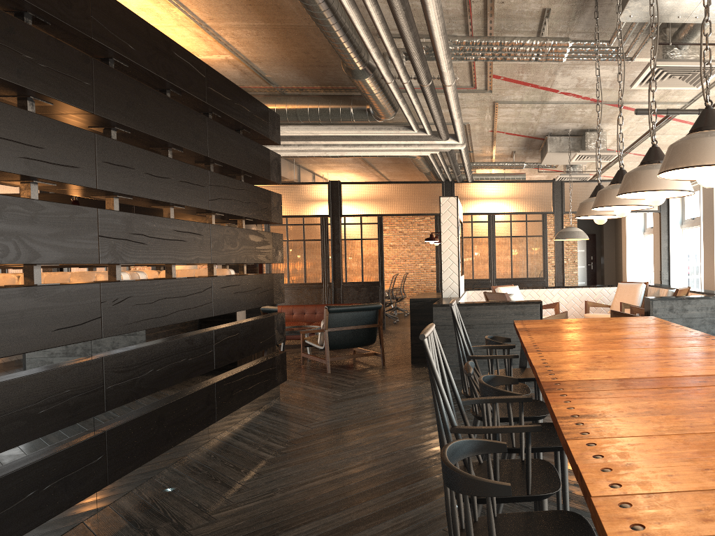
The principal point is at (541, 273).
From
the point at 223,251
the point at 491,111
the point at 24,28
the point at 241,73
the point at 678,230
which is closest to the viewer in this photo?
the point at 24,28

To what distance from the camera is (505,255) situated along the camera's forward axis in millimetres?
11527

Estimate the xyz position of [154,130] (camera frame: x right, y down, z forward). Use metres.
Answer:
(-2.35, -0.87, 3.53)

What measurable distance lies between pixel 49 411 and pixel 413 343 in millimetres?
4769

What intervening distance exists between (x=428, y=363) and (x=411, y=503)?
1450 millimetres

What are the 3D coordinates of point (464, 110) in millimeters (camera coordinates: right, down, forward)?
(-936, -1970, 7008)

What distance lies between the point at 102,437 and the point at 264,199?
272 centimetres

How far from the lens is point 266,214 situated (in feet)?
17.3

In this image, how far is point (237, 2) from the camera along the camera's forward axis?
4024 millimetres

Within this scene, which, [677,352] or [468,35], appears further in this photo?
[468,35]

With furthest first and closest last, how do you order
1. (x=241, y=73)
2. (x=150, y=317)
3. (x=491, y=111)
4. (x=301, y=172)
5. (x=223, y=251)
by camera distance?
(x=301, y=172)
(x=491, y=111)
(x=241, y=73)
(x=223, y=251)
(x=150, y=317)

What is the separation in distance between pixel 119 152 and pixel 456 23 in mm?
2437

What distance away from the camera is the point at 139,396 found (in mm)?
3320

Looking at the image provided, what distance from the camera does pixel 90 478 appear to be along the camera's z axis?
290 cm

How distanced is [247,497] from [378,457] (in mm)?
824

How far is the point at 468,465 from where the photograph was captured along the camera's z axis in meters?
1.77

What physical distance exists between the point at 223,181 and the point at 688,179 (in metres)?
3.74

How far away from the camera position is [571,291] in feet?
32.3

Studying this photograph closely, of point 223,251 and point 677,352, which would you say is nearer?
point 677,352

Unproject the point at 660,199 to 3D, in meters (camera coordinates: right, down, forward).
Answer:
(0.55, -0.34, 2.67)

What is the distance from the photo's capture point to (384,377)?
6469 millimetres

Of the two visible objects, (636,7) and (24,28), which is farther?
(636,7)

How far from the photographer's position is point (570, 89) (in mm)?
6242
